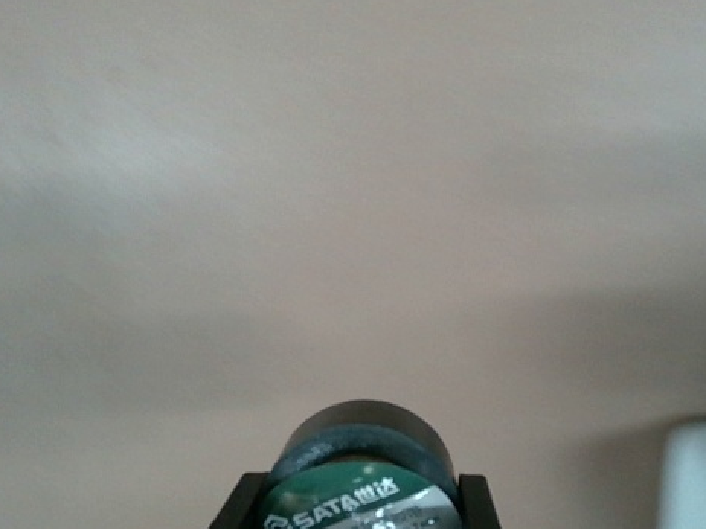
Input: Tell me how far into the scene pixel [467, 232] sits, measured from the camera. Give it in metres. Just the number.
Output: 0.309
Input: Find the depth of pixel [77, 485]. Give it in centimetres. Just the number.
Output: 36.1
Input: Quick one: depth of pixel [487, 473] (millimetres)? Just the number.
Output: 332
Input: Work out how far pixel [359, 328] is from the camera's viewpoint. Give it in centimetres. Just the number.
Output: 32.5
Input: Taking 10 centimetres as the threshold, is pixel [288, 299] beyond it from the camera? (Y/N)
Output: Y.
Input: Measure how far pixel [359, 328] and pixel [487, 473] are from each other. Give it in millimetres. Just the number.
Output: 114
